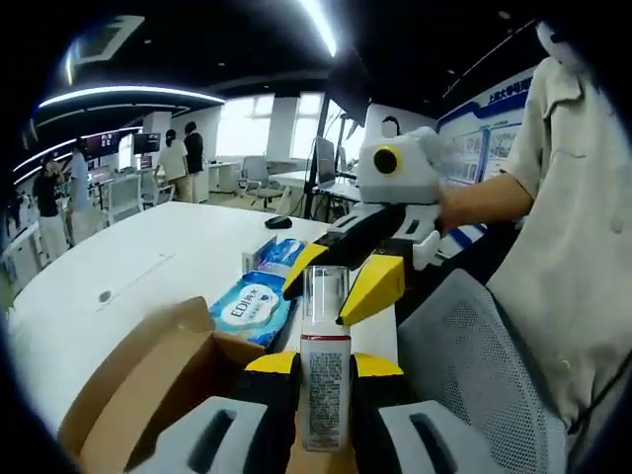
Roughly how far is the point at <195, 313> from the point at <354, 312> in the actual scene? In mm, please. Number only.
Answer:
193
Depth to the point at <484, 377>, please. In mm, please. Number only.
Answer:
159
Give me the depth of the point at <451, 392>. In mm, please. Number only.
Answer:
189
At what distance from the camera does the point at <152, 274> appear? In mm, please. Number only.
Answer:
370
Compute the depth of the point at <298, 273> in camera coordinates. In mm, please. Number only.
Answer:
137
